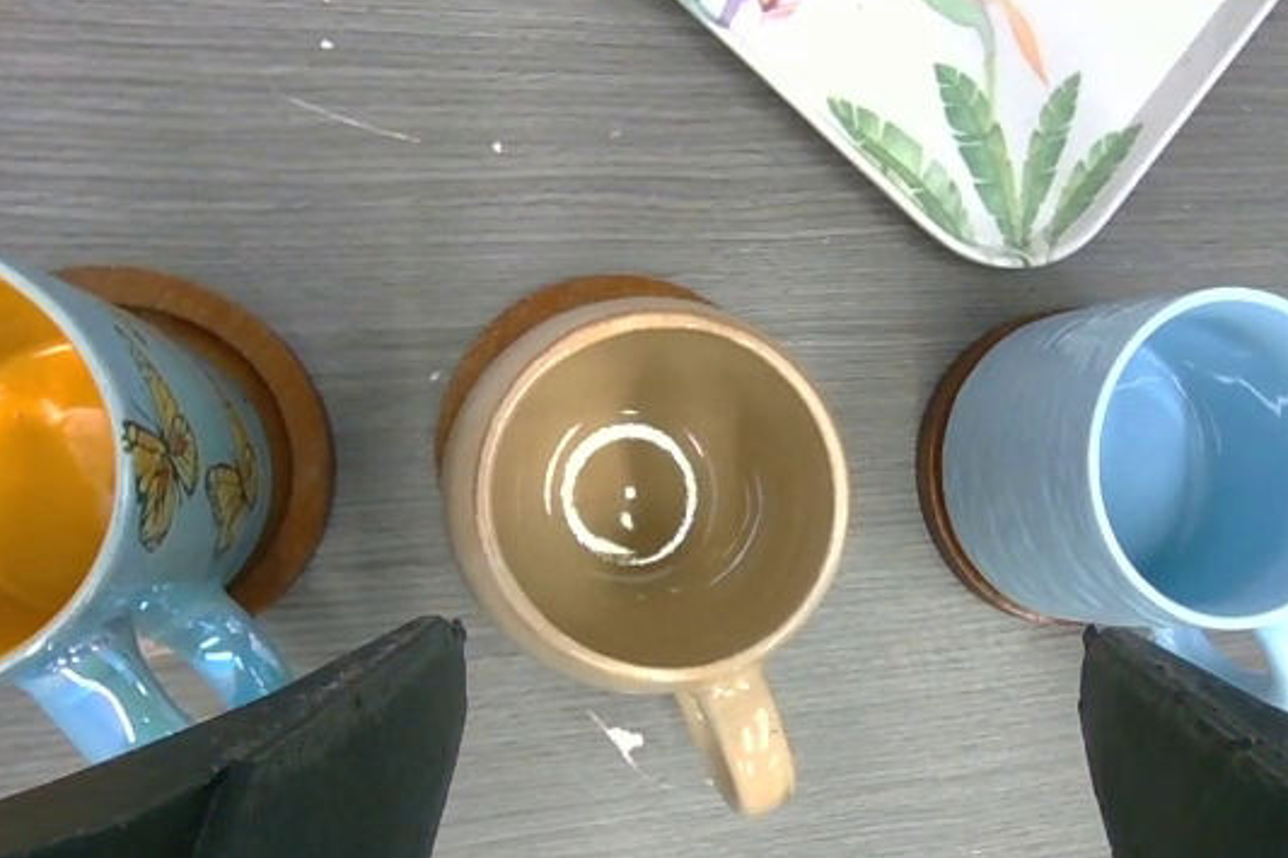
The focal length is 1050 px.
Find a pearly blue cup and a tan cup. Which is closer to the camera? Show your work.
Pearly blue cup: pixel (1161, 436), depth ≈ 36.1 cm
Tan cup: pixel (641, 455), depth ≈ 31.4 cm
Compare the depths: 31.4 < 36.1
Closer to the camera: tan cup
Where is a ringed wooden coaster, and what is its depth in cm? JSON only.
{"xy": [172, 303], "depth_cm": 28.8}
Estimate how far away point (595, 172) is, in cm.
32.7
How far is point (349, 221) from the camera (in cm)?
30.9
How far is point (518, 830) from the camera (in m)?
0.325
